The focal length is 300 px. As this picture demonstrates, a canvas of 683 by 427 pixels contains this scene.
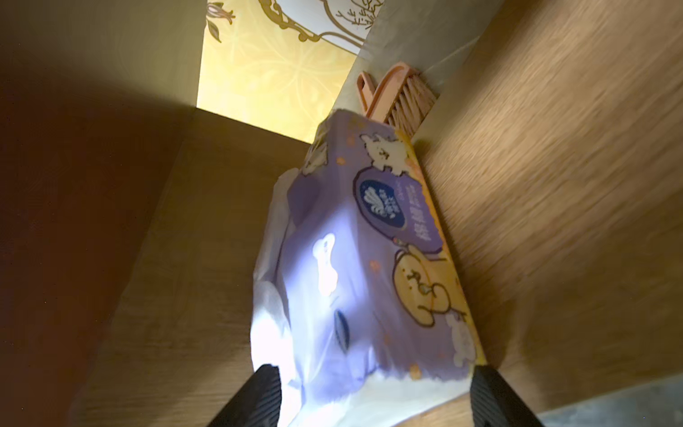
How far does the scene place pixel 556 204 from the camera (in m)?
0.10

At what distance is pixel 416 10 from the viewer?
26.7cm

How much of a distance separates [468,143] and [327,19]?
1.147 feet

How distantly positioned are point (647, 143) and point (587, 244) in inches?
1.24

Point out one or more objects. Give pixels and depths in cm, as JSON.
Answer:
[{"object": "pink hand brush", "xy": [407, 99], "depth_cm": 23.3}]

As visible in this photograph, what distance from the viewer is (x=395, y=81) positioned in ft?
0.85

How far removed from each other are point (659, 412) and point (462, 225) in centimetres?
8.5

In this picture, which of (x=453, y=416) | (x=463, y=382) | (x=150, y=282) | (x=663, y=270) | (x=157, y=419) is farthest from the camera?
(x=150, y=282)

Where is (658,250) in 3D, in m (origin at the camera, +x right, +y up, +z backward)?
(0.084, -0.009, -0.073)

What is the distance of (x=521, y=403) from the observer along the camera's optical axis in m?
0.07

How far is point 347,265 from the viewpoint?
0.11 metres

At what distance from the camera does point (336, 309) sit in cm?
10.8

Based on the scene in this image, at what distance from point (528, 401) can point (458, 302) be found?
0.04 meters

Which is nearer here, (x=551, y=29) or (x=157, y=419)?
(x=551, y=29)

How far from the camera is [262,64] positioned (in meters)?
0.47

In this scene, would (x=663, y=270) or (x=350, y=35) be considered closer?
(x=663, y=270)

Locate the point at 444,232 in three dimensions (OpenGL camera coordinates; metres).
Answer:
(0.053, -0.009, -0.150)

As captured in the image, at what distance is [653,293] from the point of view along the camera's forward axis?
73 millimetres
